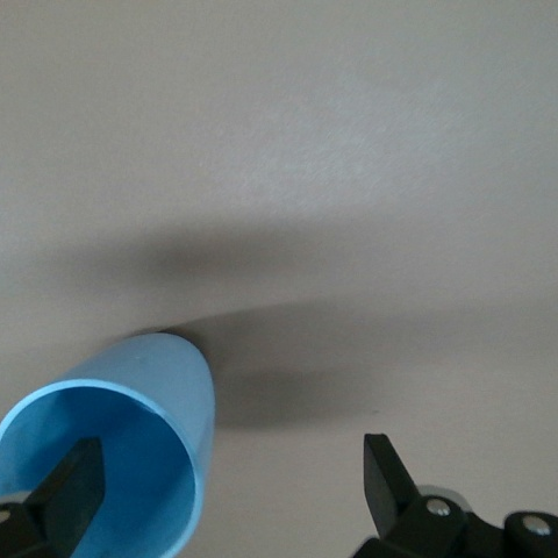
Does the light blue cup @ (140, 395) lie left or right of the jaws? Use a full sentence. With respect to the fingers, the light blue cup @ (140, 395) is located on the left.
